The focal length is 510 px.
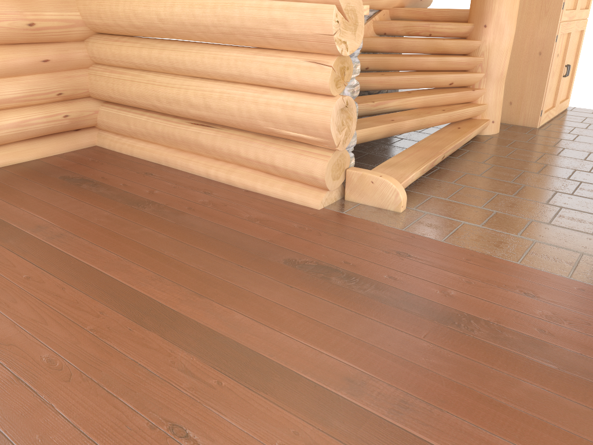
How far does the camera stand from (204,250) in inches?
135

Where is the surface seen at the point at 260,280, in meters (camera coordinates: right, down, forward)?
(-0.22, 0.35, 3.07)

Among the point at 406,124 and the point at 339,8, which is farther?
the point at 406,124

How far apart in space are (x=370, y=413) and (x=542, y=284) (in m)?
1.57

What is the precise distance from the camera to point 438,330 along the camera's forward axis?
2634 mm

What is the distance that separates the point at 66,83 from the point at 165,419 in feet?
14.4

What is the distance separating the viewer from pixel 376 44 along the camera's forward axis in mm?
6208

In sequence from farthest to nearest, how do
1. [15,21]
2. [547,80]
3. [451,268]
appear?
[547,80] → [15,21] → [451,268]

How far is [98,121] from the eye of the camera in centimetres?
570

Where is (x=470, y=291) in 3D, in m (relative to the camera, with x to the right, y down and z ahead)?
(1.01, 0.40, 2.99)

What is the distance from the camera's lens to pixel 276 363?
2381 millimetres

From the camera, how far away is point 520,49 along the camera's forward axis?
21.9ft

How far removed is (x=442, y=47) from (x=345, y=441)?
5356mm

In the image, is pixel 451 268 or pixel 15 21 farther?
pixel 15 21

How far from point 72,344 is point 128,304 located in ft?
1.29

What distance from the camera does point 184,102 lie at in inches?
185

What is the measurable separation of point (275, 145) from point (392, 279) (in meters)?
1.73

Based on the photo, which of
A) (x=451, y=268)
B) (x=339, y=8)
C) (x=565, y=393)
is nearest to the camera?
(x=565, y=393)

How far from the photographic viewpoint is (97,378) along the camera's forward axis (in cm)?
227

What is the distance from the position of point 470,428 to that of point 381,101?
13.0 ft

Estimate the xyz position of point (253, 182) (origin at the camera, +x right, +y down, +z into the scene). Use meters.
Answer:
(-0.37, -0.34, 4.46)

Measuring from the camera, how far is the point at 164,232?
3.69 metres

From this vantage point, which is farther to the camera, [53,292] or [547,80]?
[547,80]
